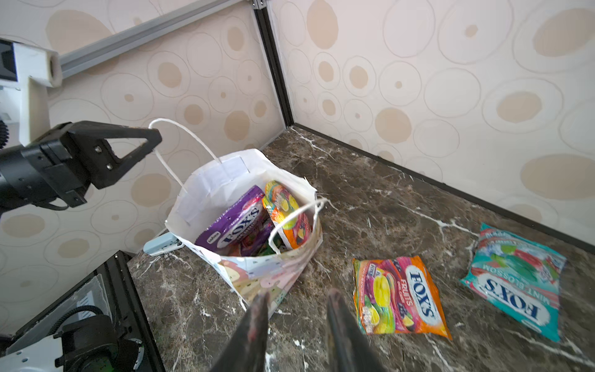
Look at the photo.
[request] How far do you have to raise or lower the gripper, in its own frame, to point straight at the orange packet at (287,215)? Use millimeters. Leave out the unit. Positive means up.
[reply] -107
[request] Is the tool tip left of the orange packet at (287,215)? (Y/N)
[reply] N
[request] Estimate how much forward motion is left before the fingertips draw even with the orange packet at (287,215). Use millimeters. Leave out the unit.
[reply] 218
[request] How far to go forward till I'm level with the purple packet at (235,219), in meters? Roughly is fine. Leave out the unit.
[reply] 0.21
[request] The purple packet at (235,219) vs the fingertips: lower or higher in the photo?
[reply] higher
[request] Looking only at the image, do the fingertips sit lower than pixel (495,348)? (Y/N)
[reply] N
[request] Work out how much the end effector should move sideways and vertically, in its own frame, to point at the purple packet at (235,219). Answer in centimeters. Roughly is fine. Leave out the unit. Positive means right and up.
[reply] [-10, -11]
